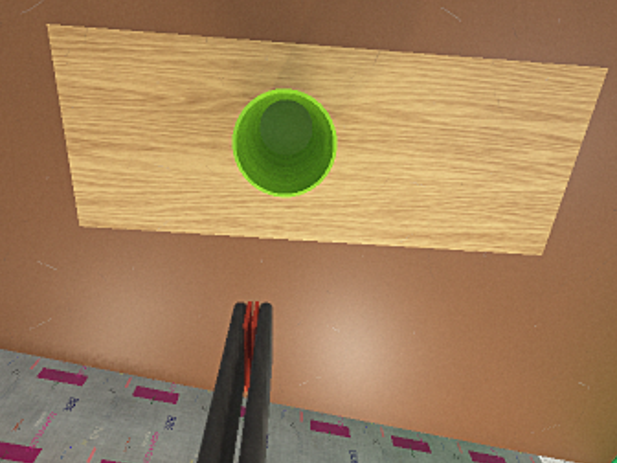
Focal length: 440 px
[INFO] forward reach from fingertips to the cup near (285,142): 15.0 in
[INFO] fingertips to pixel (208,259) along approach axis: 15.2 in
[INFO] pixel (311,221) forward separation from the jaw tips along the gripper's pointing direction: 15.2 in
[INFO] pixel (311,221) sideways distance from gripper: right: 1.3 in
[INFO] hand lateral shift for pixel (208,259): left: 3.7 in
